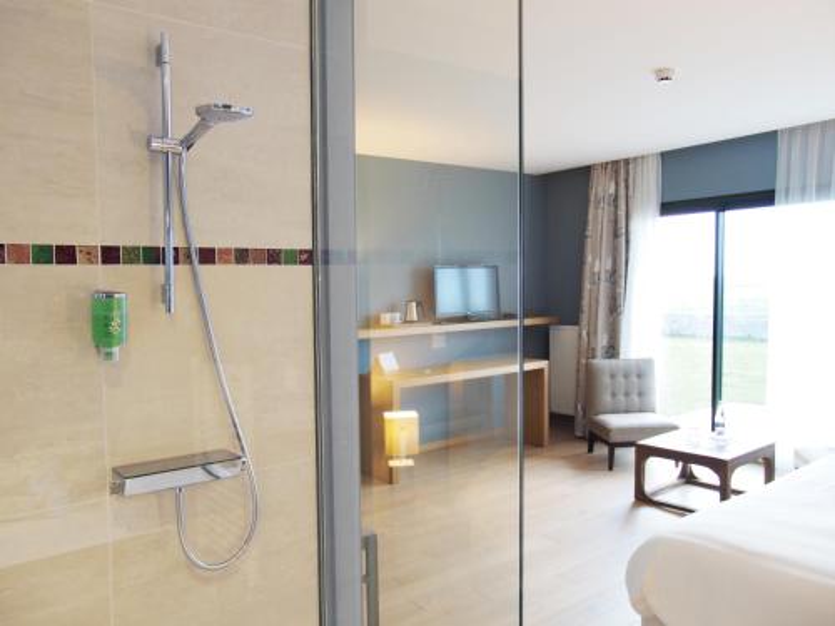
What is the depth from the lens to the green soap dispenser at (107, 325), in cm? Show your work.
Opposite edges: (109, 290), (109, 360)
True span parallel to the image plane ≈ 14.4 cm
Span in pixels = 360 - 290 = 70 px
Focal length ≈ 640 px
Distance from the camera = focal length · true span / span in pixels = 640 · 14.4 / 70 = 131.7 cm
